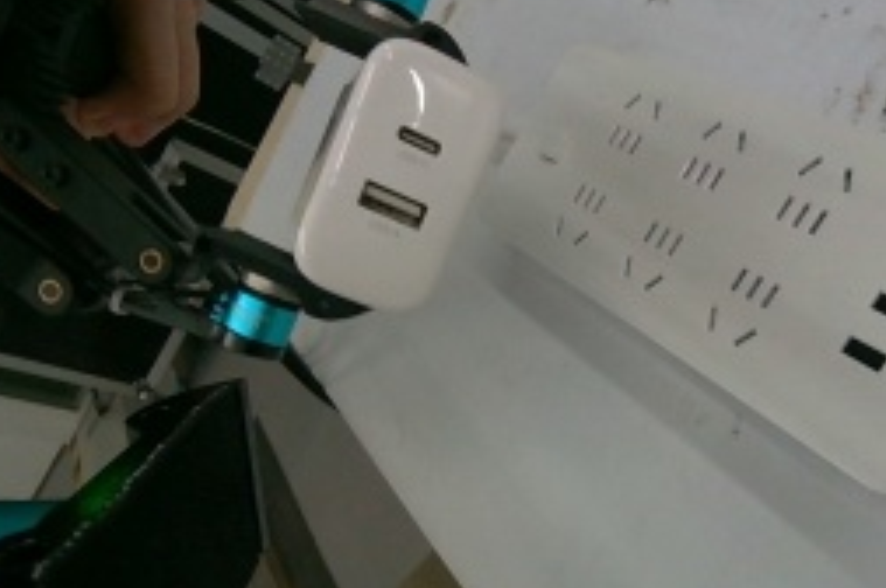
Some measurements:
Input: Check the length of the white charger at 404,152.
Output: 46 millimetres
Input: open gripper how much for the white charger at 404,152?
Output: 27 millimetres
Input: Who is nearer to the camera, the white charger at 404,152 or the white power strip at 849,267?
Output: The white charger
